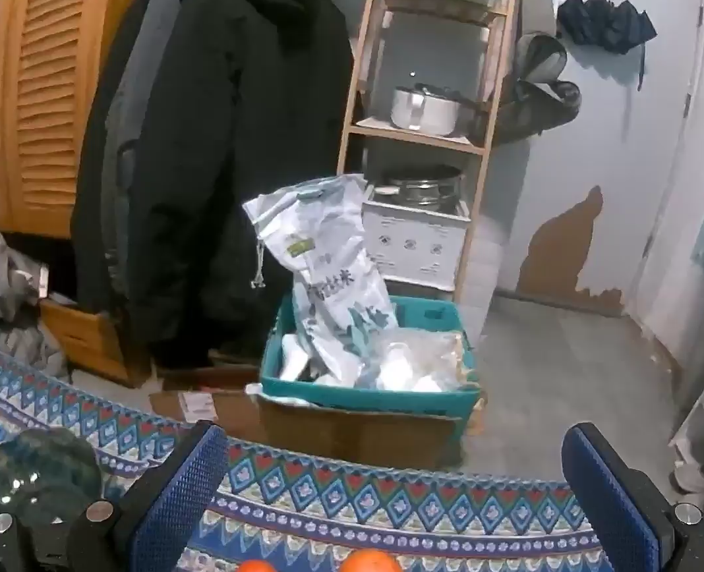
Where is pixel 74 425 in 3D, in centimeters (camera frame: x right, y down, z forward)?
(-38.6, 17.8, 43.7)

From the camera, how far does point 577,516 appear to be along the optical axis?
1.196ft

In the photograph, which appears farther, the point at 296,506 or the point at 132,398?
the point at 132,398

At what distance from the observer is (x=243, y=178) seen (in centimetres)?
65.9

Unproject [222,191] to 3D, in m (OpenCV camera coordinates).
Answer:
(-0.227, -0.165, 0.673)

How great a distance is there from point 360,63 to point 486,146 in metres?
0.303

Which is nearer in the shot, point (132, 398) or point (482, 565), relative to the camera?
point (482, 565)

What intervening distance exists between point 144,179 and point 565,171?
1.475 meters

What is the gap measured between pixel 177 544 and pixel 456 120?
35.08 inches

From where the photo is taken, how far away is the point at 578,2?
1020mm

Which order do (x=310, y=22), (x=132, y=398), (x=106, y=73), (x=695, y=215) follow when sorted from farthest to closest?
(x=695, y=215) > (x=132, y=398) > (x=310, y=22) > (x=106, y=73)

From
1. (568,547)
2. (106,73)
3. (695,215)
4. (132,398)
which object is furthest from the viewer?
(695,215)

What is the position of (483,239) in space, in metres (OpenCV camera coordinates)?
(0.376, -0.138, 1.128)

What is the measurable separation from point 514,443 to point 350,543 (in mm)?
756

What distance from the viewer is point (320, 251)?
0.675 m

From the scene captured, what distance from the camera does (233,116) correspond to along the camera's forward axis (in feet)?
2.064

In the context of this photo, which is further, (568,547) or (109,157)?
(109,157)

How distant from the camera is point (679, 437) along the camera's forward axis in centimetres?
90.0

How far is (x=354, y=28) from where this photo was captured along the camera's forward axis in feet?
3.061

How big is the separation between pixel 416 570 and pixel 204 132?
67.7cm

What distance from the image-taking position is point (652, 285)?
4.766ft

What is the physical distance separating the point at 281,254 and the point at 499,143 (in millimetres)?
564

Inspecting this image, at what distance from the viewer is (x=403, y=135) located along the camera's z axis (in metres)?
0.773
